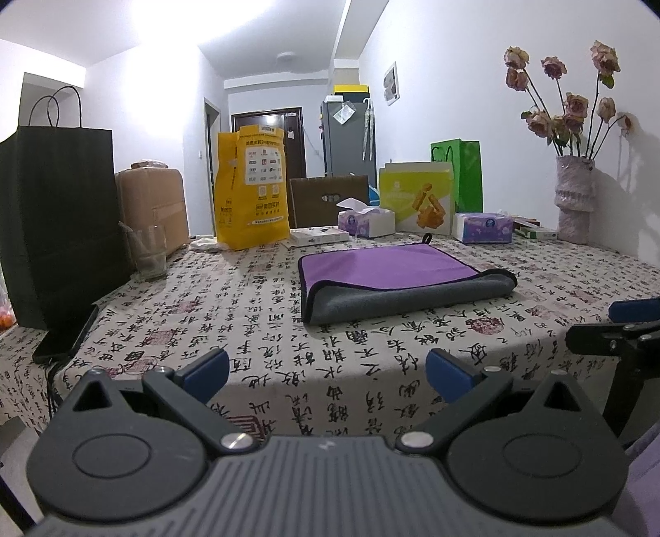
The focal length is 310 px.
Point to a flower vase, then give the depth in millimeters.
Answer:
(576,198), 607 millimeters

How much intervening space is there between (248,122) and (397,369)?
5.234m

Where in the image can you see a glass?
[149, 252]

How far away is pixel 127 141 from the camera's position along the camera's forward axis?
2477 millimetres

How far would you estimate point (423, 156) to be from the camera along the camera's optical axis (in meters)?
1.986

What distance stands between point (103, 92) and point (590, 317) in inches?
158.14

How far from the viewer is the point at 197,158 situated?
10.084ft

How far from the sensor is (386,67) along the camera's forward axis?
2369 mm

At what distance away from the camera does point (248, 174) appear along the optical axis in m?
0.704

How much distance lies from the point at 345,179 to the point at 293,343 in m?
1.342

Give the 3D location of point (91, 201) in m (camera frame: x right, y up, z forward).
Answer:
(-0.434, 0.136, 0.430)

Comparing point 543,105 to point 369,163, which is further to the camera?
point 369,163

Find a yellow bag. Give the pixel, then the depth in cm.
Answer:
(252, 186), 71.5 cm

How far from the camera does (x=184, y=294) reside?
1.520 ft

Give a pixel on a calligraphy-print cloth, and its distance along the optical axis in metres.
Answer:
[248, 331], 0.338 metres

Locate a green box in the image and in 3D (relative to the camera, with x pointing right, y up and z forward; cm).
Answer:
(417, 198), at (24.2, 20.9, 80.0)

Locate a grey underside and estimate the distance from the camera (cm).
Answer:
(399, 301), 35.7 cm

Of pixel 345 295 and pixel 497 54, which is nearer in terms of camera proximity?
pixel 345 295

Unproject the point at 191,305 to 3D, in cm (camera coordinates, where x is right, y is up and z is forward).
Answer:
(-19.9, -4.3, 41.7)

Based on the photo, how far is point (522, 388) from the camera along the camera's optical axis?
3.08 inches

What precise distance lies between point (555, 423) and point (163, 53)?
3697 millimetres

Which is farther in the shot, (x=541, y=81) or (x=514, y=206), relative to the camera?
(x=514, y=206)

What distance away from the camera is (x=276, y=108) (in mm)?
4506
